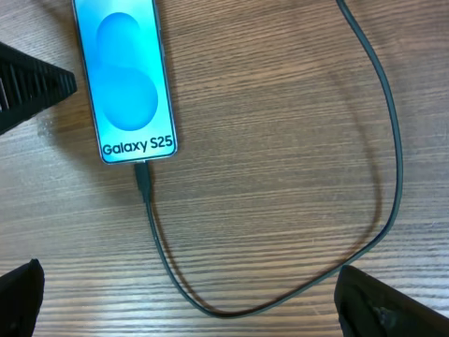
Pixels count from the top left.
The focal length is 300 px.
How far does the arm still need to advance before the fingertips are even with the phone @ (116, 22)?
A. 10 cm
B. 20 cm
B
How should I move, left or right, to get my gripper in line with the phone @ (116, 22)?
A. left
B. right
A
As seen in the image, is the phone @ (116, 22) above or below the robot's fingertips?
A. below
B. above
B
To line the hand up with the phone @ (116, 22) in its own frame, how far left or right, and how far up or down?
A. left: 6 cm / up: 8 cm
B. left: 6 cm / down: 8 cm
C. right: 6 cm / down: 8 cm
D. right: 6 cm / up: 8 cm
A
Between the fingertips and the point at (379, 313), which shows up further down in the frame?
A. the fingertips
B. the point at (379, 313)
B
